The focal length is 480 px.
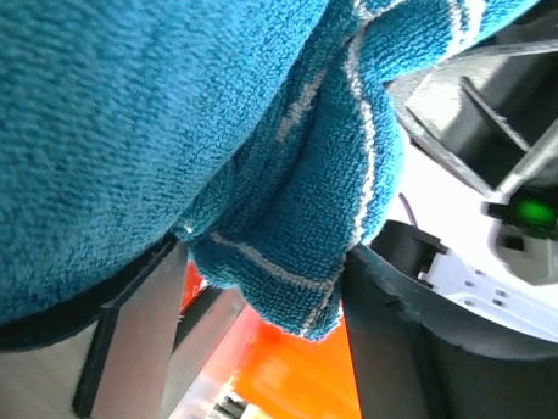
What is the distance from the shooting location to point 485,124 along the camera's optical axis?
183mm

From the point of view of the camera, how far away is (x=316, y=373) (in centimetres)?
83.6

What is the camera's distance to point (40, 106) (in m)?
0.062

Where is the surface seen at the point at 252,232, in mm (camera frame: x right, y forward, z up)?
(-8, 146, -7)

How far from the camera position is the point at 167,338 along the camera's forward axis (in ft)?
0.443

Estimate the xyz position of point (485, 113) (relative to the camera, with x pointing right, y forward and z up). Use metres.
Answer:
(0.076, 0.175, 0.035)

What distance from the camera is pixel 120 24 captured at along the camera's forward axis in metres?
0.065

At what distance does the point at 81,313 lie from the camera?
8.1 cm

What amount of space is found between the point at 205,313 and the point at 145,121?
0.864ft

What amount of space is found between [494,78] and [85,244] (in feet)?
0.495

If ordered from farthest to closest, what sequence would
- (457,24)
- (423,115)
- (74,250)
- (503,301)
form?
(503,301) → (423,115) → (457,24) → (74,250)

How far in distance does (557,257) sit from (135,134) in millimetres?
296

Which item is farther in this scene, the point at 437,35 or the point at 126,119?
the point at 437,35

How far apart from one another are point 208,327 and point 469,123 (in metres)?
0.256

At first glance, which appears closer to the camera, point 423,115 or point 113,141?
point 113,141

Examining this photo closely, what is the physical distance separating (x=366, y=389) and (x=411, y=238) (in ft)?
1.278

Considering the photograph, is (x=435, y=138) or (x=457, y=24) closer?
(x=457, y=24)

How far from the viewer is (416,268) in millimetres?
480

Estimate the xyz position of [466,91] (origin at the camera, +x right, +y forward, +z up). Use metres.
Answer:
(0.065, 0.166, 0.041)

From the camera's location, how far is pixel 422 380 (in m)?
0.078

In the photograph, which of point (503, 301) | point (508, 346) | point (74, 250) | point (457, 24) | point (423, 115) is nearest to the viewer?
point (508, 346)

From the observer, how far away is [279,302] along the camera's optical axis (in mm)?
142

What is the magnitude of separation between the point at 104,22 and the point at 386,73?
0.086 m
